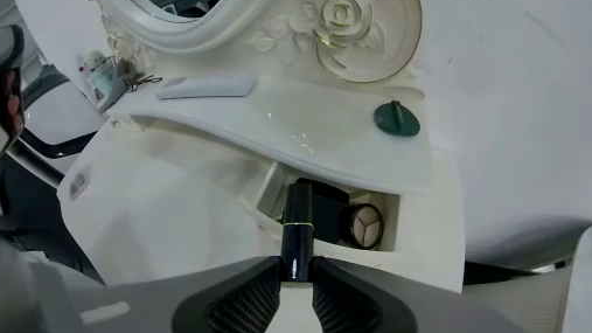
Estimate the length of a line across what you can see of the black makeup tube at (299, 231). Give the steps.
Real span ≈ 2.1 cm
Opposite edges: (282, 230), (314, 232)
Apparent span = sqrt((314 - 282)^2 + (232 - 230)^2) = 32 px
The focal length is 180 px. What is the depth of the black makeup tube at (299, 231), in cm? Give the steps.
Depth = focal length * real span / apparent span = 180 * 2.1 / 32 = 11.8 cm
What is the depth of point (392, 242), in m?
0.145
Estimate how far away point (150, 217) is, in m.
0.239
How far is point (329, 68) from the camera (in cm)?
20.3
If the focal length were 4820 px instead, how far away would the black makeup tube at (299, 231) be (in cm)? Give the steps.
Depth = focal length * real span / apparent span = 4820 * 2.1 / 32 = 316.3 cm
